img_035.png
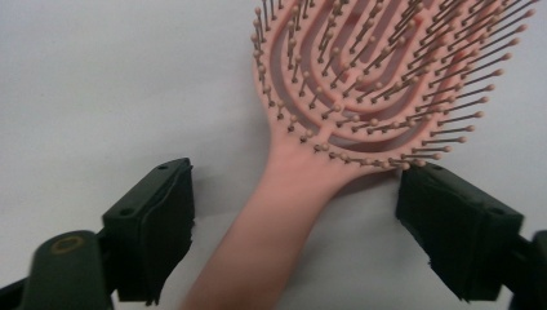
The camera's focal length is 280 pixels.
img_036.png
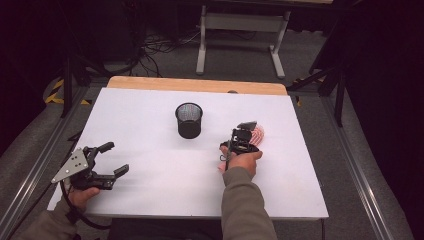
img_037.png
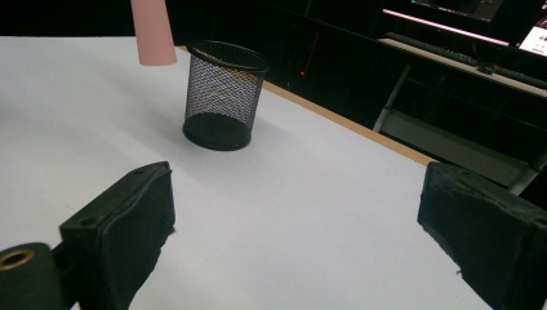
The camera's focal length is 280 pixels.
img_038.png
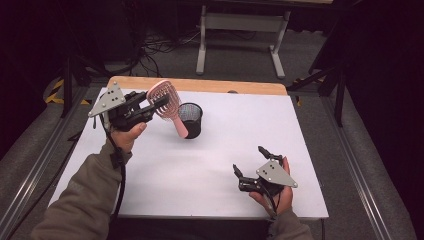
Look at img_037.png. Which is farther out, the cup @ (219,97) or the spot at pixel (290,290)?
The cup @ (219,97)
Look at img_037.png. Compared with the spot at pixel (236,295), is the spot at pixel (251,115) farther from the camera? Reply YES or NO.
YES
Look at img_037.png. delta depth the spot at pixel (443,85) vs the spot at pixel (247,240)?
1384 mm
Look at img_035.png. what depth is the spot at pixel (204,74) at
105 mm
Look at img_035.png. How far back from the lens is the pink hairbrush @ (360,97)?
81 mm
